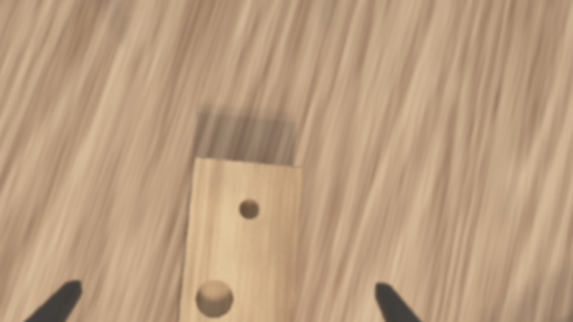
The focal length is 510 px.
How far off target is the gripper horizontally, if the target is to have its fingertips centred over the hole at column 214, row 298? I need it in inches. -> 0.3 inches
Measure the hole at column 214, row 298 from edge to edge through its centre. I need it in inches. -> 0.6 inches
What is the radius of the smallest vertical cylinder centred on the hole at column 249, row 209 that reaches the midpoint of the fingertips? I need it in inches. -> 1.2 inches
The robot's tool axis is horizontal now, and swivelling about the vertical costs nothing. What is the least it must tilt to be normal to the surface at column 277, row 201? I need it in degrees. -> 90 degrees
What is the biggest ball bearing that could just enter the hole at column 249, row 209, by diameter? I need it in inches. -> 0.3 inches
